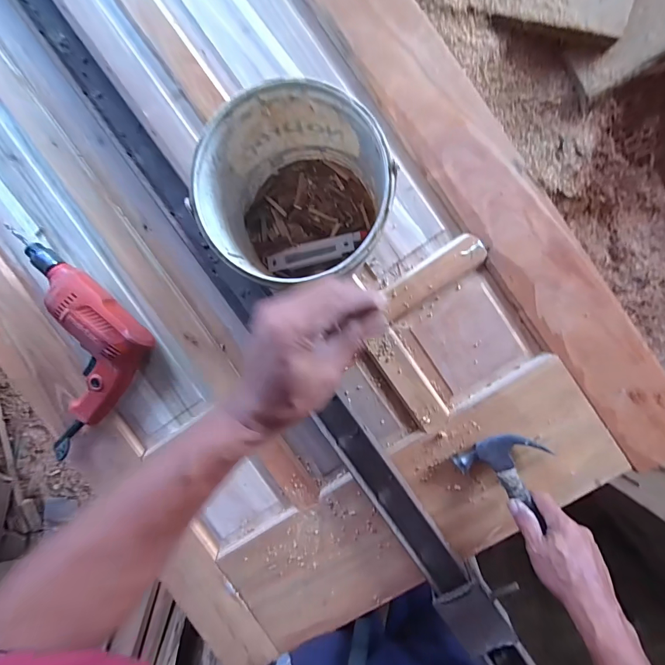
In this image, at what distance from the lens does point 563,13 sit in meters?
0.750

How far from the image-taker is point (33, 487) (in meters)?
1.499

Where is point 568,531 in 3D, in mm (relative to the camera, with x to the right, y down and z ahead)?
(276, 232, 418)

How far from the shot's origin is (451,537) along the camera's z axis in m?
0.547

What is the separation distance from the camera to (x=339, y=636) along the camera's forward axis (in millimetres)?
570

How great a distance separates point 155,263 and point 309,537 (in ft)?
1.626

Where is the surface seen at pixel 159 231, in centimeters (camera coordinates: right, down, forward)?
(-25.6, -15.0, 53.3)

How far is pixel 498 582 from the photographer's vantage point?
1.159 meters

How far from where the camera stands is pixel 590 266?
48.2 cm

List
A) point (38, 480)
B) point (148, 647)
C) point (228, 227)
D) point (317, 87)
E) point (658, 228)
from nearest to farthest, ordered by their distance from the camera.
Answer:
point (317, 87) → point (228, 227) → point (148, 647) → point (658, 228) → point (38, 480)

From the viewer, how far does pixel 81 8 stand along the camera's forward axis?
1.667ft

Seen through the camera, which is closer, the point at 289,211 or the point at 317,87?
the point at 317,87

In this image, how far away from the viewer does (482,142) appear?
48.0 cm

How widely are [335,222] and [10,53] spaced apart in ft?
1.792

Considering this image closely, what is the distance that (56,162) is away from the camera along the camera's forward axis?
0.540 metres

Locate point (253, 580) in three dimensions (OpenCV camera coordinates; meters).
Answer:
(-0.131, 0.414, 0.598)

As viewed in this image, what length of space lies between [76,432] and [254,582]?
0.385 meters

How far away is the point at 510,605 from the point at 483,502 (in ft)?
3.059

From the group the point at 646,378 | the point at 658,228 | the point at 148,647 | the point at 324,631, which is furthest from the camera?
the point at 658,228

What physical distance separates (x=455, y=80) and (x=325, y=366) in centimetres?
45.6

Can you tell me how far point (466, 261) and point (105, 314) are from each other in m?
0.517

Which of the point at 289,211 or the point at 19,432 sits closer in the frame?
the point at 289,211
